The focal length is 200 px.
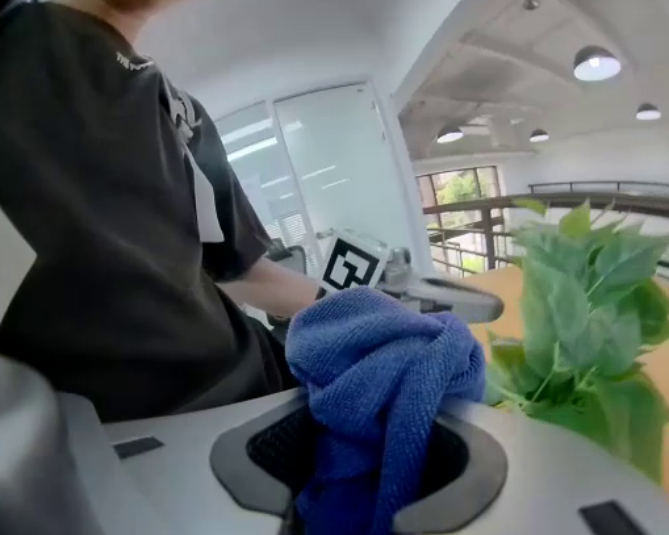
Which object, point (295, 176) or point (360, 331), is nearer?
point (360, 331)

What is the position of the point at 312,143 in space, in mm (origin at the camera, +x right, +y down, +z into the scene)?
(-224, -1137, 1710)

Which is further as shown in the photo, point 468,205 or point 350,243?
point 468,205

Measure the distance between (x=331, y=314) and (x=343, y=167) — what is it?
192.5cm

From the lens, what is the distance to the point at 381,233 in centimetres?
189.6

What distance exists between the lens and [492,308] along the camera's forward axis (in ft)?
0.506

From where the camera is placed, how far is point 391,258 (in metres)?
0.220

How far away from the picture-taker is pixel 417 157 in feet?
13.472

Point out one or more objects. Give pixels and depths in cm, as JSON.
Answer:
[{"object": "bunched blue terry cloth", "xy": [377, 385], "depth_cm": 6.4}]

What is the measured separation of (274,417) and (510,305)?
61.7cm

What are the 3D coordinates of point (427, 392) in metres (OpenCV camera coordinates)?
(0.033, 0.044, 0.057)

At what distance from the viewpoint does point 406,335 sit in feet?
0.234

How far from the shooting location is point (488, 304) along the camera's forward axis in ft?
0.510

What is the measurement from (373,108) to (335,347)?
86.94 inches

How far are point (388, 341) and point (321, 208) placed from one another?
6.123 ft

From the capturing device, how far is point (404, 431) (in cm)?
5.5

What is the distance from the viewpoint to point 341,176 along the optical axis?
177.6 cm

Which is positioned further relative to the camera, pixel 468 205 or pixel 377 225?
pixel 377 225
